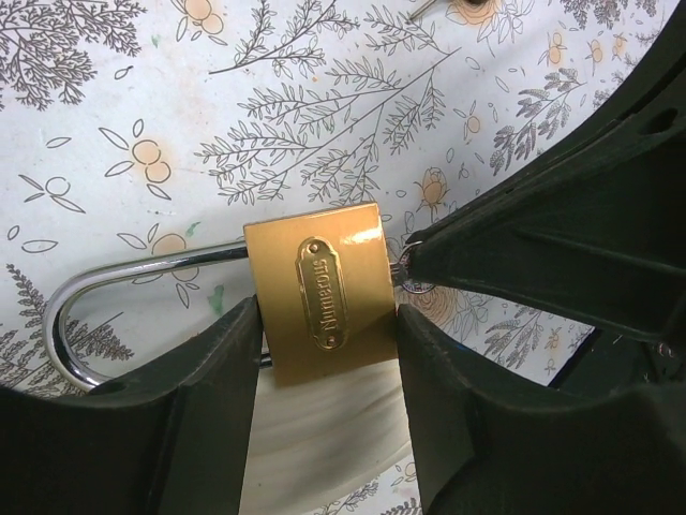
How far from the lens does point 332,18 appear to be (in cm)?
18.9

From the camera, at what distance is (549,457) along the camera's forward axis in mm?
51

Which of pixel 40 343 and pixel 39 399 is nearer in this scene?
pixel 39 399

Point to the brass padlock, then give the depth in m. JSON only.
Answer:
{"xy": [319, 281], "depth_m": 0.139}

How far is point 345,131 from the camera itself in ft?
0.634

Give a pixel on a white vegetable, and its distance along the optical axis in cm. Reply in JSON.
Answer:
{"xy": [323, 430], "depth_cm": 16.7}

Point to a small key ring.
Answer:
[413,285]

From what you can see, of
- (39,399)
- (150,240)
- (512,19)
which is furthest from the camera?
(512,19)

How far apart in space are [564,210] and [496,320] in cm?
12.6

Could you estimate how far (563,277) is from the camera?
136 millimetres

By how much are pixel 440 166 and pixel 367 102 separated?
0.172ft

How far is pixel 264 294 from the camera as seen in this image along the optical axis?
136 mm

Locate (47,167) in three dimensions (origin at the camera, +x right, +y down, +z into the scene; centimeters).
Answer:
(-9.6, -3.1, 14.0)

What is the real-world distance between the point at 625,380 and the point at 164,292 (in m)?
0.332

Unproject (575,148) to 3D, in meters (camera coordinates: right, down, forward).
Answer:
(0.076, -0.036, 0.132)

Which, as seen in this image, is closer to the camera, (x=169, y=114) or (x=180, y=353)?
(x=180, y=353)

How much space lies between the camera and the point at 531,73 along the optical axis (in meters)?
0.253

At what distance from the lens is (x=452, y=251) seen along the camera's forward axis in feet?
0.463

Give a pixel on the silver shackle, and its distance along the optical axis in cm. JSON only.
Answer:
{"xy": [55, 317], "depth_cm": 14.1}

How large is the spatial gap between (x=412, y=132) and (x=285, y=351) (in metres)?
0.131

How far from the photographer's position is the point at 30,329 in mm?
138
